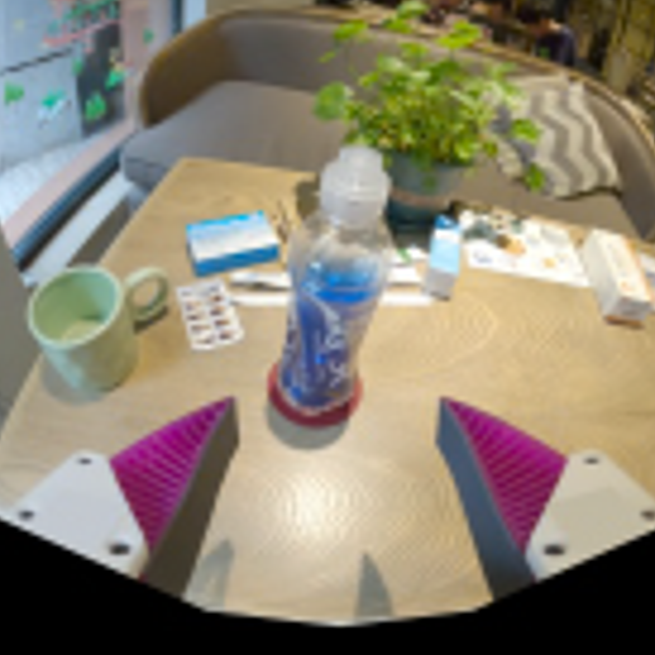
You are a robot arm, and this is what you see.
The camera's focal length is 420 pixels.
[request] Distance from camera: which is greater, the surface at (274, 265) or the round light wooden desk at pixel (523, 384)?
[reply] The surface at (274, 265)
[request] Say the depth of the surface at (179, 504).
[reply] 9.0 centimetres
[request] How far is the pink label at pixel (322, 418) from where the picture was taken?
[reply] 36.6 centimetres
[request] Which of these is closer to the viewer: the surface at (633, 246) or the surface at (380, 2)?
[reply] The surface at (633, 246)
[request] Estimate the distance from the camera to the surface at (399, 150).
[reply] 48.2 centimetres
[request] Could you estimate how far the surface at (432, 241) is from the camera?
[reply] 53.0 centimetres
[request] I need the actual distance from the round light wooden desk at pixel (523, 384) to the pink label at pixel (322, 418), not the on-screen one.
[reply] 23.0 centimetres
[request] Looking at this photo, what's the depth of the surface at (174, 107)?
[reply] 116.8 centimetres
